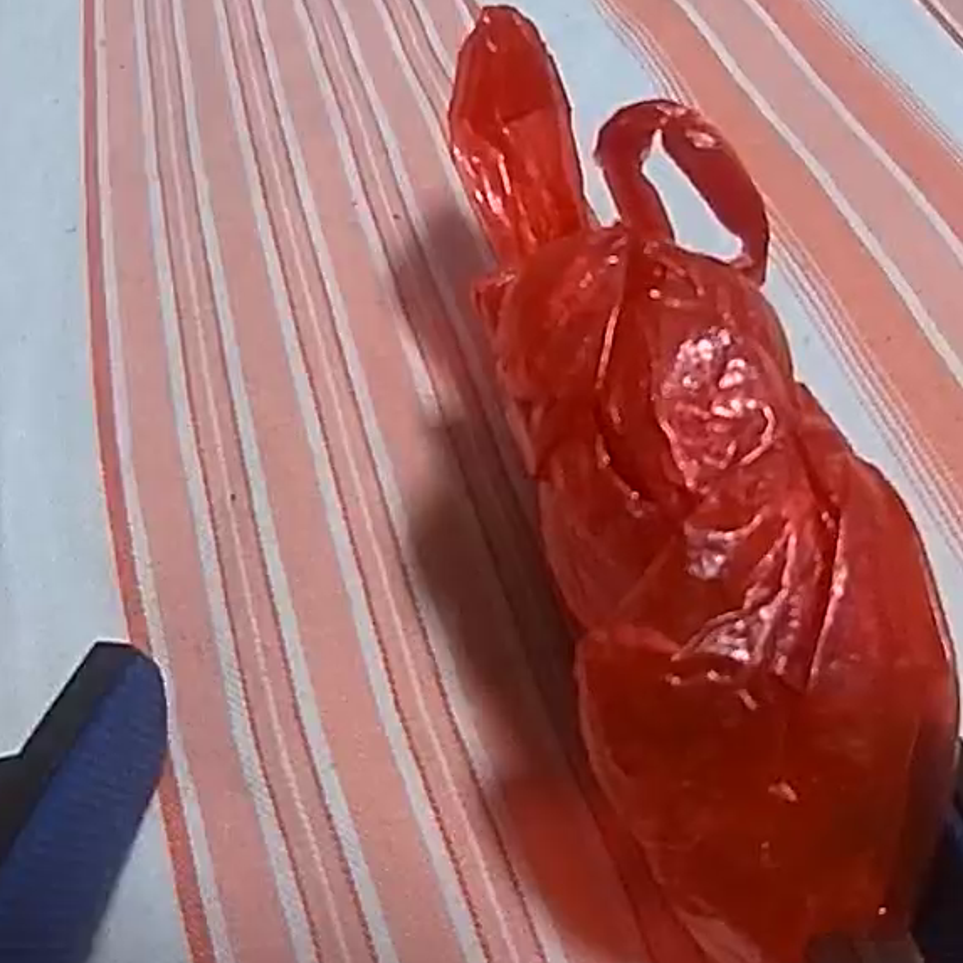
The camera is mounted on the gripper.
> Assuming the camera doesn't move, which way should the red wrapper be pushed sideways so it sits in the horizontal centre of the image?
Left.
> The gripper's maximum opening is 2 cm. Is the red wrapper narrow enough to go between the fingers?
No.
